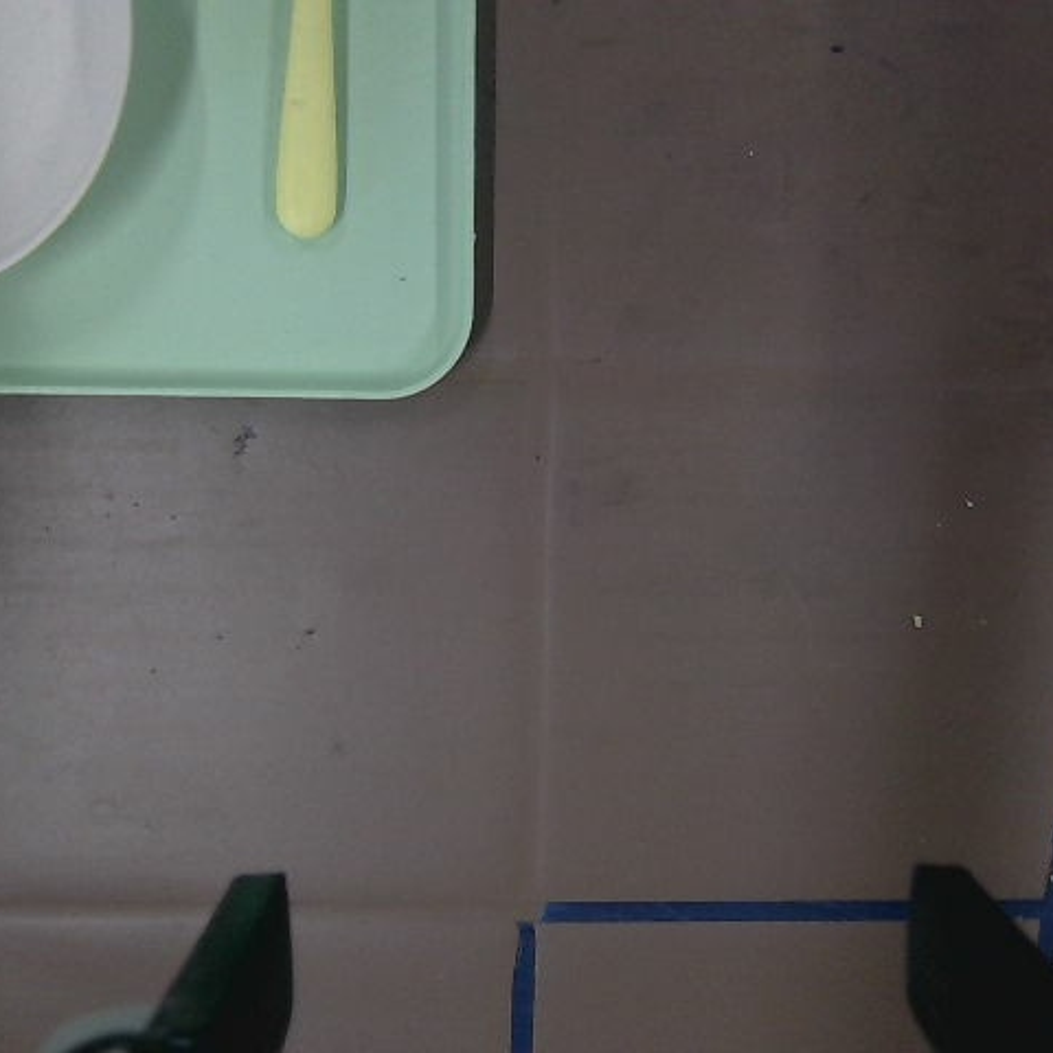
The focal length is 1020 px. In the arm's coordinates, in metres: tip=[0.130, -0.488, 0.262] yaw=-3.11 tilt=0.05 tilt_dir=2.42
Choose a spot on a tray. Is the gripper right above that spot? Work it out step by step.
Tray: at (170, 290)
Where the gripper would land: (530, 583)
Gap right in the image ≈ -0.136 m
Gap up in the image ≈ 0.120 m
Image right, in the arm's axes = (cos(yaw), sin(yaw)) = (cos(-3.11), sin(-3.11)) = (-1.000, -0.032)
Image up, in the arm's axes = (-sin(yaw), cos(yaw)) = (0.032, -1.000)
Move = gap right · image right + gap up · image up = -0.136 · (-1.000, -0.032) + 0.120 · (0.032, -1.000) = (0.140, -0.116) m
New position = tip + move = (0.130, -0.488) + (0.140, -0.116) = (0.270, -0.604) m
Length of the move = √(0.140² + (-0.116)²) = 0.182 m
Lined up (within 0.02 m)? 0.182 ≥ 0.02, so no
